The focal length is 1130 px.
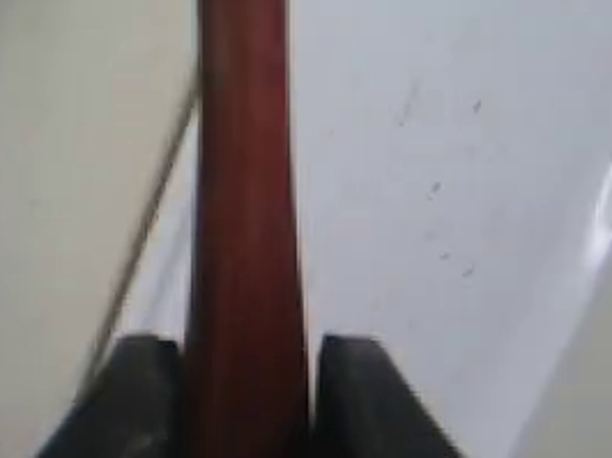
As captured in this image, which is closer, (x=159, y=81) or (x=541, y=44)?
(x=159, y=81)

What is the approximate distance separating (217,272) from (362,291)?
0.24 metres

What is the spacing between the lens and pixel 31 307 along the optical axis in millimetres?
279

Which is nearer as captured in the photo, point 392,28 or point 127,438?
point 127,438

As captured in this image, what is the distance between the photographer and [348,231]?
0.33m

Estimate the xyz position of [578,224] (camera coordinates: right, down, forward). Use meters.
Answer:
(0.092, -0.002, 0.388)

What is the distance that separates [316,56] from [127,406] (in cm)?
19.9

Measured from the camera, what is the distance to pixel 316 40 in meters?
0.29

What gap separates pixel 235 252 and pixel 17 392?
20.5 centimetres

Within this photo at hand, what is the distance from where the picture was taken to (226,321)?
4.02 inches

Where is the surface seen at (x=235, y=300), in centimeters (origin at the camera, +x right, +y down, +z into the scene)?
(-0.6, 0.6, 10.2)

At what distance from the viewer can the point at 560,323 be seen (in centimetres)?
40.9

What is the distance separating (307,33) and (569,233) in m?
0.15

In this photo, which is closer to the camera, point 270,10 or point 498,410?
point 270,10

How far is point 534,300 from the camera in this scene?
398 millimetres

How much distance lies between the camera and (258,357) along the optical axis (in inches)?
4.07

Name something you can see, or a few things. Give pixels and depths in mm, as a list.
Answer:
- spoon [240, 24]: 95 mm

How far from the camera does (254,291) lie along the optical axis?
102mm
